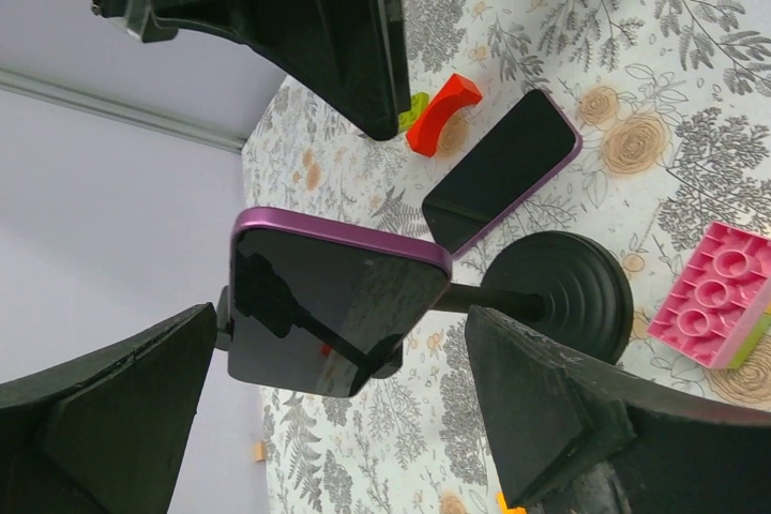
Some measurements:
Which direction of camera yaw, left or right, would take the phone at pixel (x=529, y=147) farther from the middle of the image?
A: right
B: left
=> B
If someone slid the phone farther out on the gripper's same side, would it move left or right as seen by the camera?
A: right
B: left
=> A
